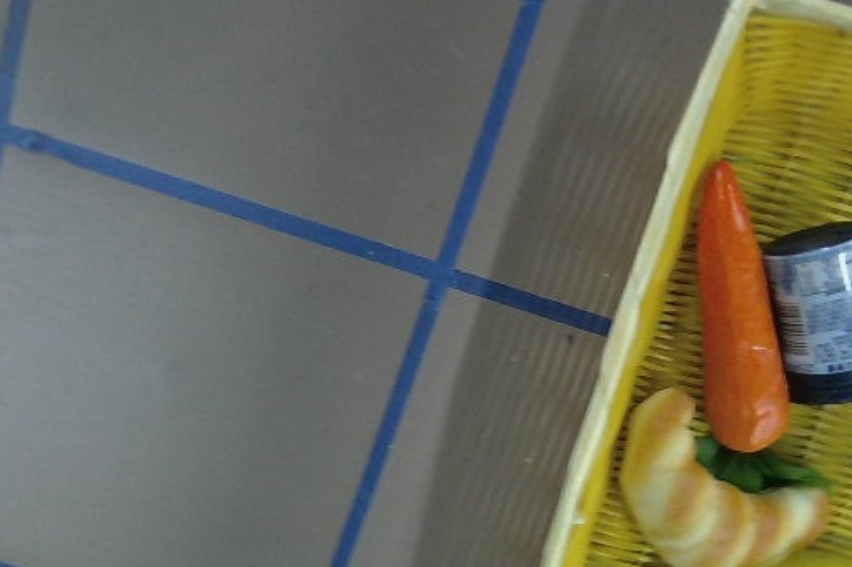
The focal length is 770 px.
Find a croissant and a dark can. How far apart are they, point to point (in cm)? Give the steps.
Croissant: at (691, 499), depth ≈ 38.6 cm
Dark can: at (827, 316), depth ≈ 36.0 cm
Gap across the image ≈ 10.4 cm
Depth gap = 38.6 − 36.0 = 2.6 cm
Total distance = √(gap across the image² + depth gap²) = √(10.4² + 2.6²) = 10.7 cm
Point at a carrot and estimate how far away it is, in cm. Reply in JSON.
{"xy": [739, 323], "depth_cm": 37.3}
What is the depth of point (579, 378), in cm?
41.6
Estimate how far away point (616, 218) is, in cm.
39.5
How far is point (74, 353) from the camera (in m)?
0.42
